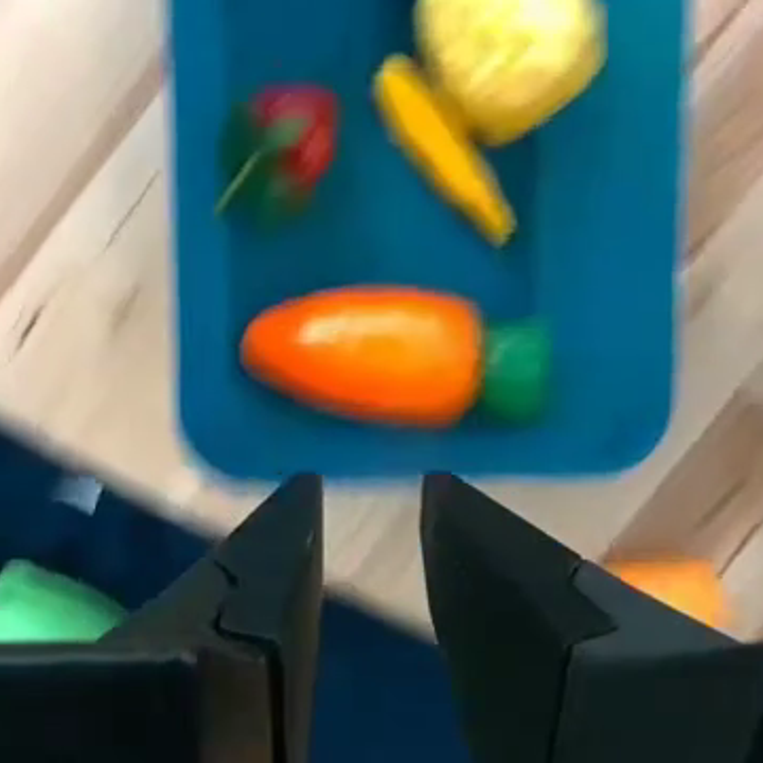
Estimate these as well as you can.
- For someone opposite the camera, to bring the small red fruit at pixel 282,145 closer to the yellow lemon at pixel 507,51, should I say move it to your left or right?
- Left.
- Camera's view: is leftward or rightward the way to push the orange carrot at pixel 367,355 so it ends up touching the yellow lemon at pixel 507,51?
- Rightward.
